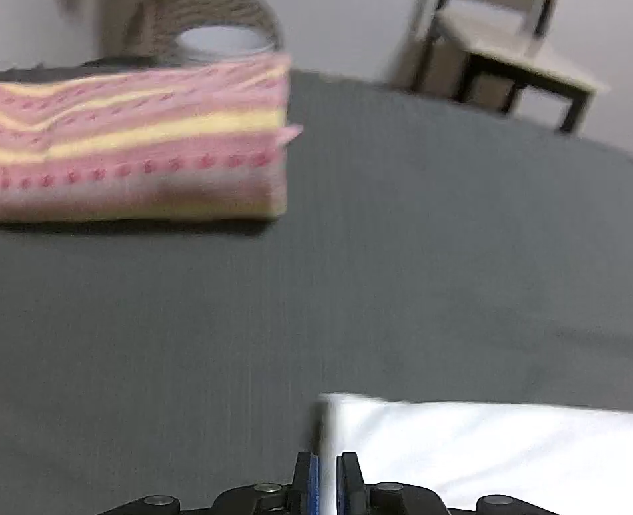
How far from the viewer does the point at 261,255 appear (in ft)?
0.959

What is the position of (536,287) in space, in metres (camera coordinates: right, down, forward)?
(0.150, 0.016, 0.319)

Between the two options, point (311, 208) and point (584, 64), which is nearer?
point (311, 208)

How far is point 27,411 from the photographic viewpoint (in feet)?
0.631

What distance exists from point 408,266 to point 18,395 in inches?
9.12

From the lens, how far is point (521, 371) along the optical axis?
26.0 centimetres

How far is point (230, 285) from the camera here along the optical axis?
271 millimetres

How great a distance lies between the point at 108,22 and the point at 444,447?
152.8cm

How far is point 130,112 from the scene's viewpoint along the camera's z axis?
0.930 feet

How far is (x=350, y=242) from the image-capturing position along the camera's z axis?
0.316 meters

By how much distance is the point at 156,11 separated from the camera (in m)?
1.345

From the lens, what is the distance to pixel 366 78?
160.2 cm

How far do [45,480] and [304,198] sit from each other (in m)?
0.239

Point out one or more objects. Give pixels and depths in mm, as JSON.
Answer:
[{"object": "folded knit garment", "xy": [111, 147], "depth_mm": 270}, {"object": "woven basket", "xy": [214, 17], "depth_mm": 1392}, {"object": "grey sheet", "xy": [264, 307], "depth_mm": 264}, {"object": "white cloth", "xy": [564, 467], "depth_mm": 214}]

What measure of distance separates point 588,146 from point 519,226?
262 mm

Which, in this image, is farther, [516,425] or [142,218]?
[142,218]

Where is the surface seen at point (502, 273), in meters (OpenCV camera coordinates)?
(0.124, 0.008, 0.321)

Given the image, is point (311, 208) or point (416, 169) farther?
point (416, 169)
